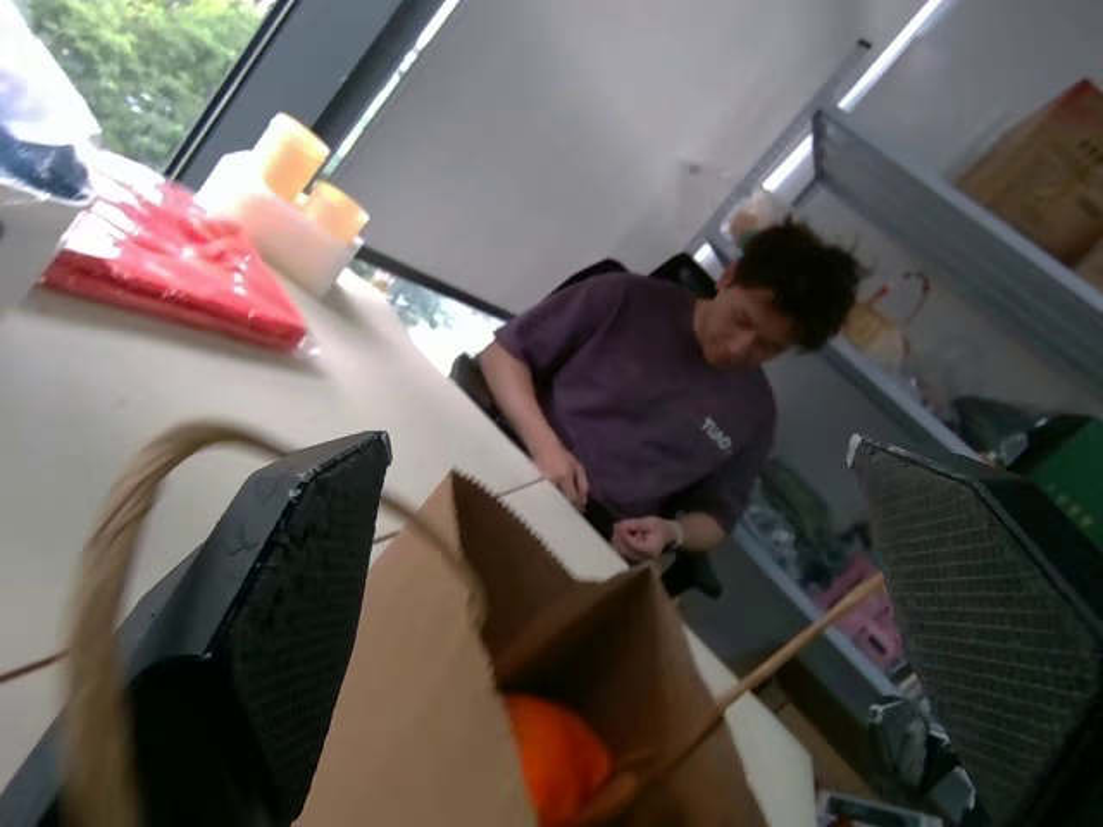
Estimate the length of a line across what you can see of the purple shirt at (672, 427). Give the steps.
Physical span: about 50.7 cm
Opposite edges: (585, 281), (732, 526)
Span in the image = sqrt((732 - 585)^2 + (526 - 281)^2) = 286 px
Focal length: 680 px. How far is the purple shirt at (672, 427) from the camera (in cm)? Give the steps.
Depth = focal length * physical span / span in the image = 680 * 50.7 / 286 = 120.5 cm
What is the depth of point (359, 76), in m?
0.964
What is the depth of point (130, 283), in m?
0.411
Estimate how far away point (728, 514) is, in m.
1.212
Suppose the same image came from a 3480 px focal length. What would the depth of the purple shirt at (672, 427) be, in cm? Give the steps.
Depth = focal length * physical span / span in the image = 3480 * 50.7 / 286 = 616.9 cm
